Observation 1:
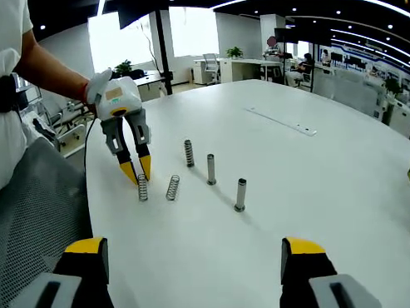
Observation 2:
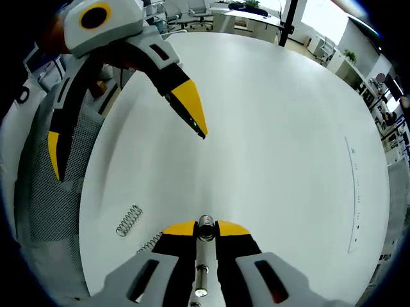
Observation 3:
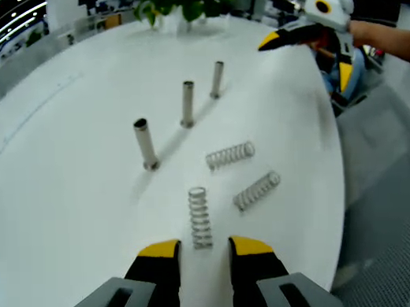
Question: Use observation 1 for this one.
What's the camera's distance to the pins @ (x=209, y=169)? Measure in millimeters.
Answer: 297

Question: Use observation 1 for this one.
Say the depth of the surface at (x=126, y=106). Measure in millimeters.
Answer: 235

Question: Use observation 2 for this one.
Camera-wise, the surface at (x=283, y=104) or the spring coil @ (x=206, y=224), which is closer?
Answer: spring coil @ (x=206, y=224)

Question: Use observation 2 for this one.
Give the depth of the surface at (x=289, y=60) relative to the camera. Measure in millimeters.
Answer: 313

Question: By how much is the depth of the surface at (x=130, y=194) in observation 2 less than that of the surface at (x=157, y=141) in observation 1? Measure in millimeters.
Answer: 305

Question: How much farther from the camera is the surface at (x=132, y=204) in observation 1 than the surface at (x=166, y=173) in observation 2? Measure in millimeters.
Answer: 103

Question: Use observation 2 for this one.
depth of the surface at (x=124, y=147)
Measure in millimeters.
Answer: 192

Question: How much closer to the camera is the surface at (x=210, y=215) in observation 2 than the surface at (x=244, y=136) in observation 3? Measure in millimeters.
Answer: 40

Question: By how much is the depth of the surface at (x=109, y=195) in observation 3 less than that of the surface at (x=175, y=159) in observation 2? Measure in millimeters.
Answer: 47

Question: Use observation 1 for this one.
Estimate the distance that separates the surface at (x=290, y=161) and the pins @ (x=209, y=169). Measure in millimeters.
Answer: 190

